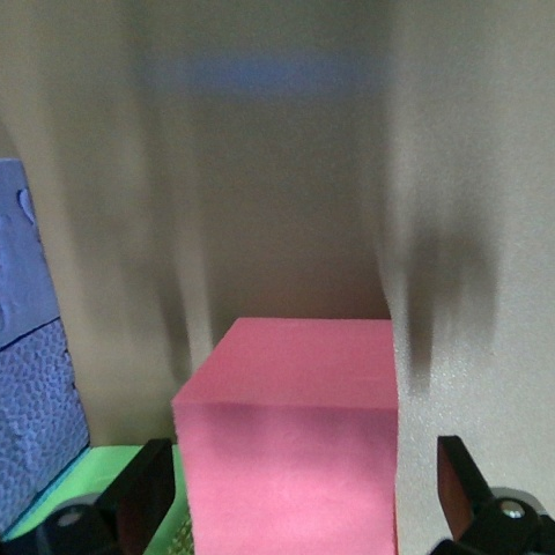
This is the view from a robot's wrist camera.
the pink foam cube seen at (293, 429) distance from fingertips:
5.2 centimetres
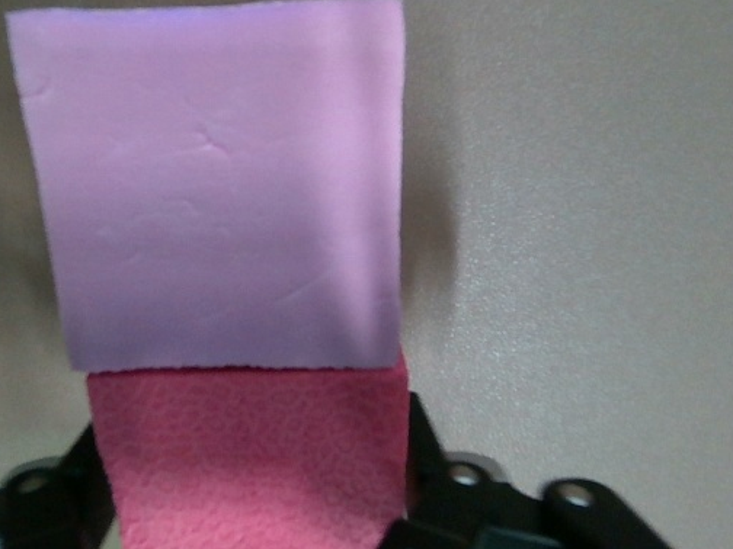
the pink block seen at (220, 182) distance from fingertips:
9.7 centimetres
